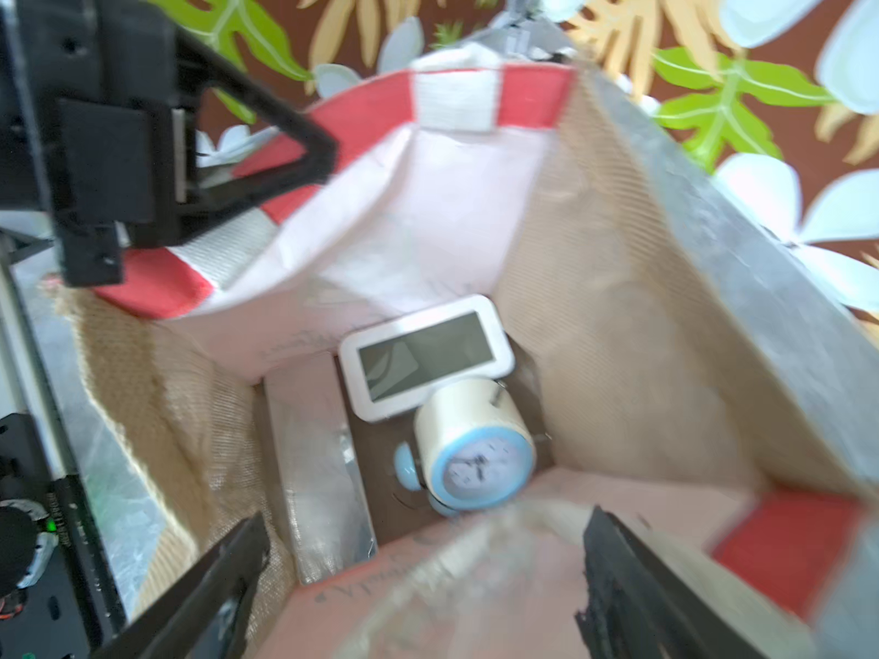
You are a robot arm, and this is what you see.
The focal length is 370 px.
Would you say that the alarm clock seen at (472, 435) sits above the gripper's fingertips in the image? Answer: yes
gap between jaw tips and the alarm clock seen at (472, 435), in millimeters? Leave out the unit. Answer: 155
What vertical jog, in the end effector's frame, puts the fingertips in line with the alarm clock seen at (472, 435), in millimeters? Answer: down by 81
